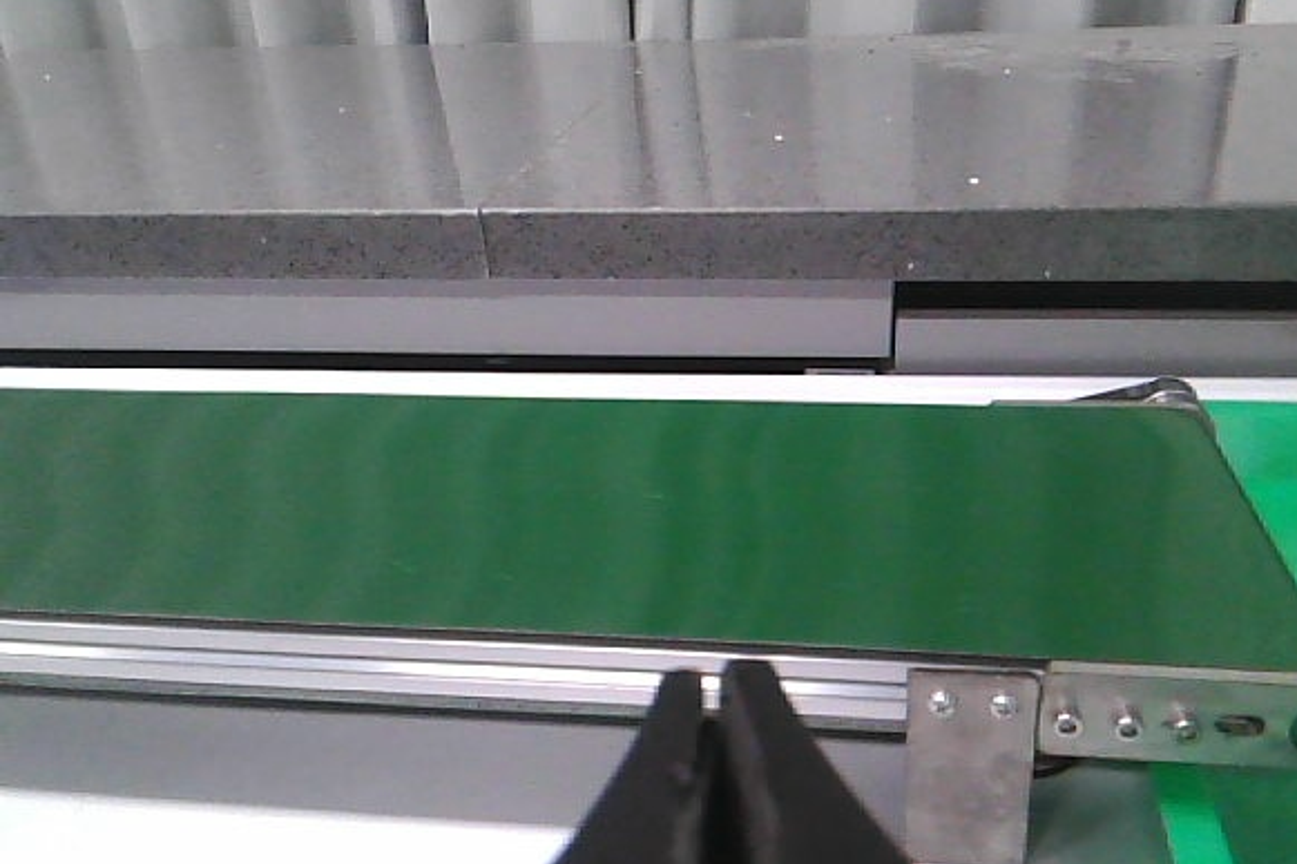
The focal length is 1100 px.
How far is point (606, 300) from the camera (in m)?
0.62
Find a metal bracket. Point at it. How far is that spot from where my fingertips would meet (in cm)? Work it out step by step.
Where the fingertips would meet: pixel (735, 751), depth ≈ 11.7 cm
Metal bracket: pixel (969, 715), depth ≈ 29.4 cm
Forward = object depth - fingertip depth = 29.4 - 11.7 = 17.7 cm
Right of the fingertips ≈ 6.7 cm
Down from the fingertips ≈ 3.9 cm
Straight-line distance = sqrt(forward^2 + right^2 + down^2) = sqrt(17.7^2 + 6.7^2 + 3.9^2) = 19.3 cm
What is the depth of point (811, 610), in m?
0.31
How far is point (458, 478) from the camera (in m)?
0.39
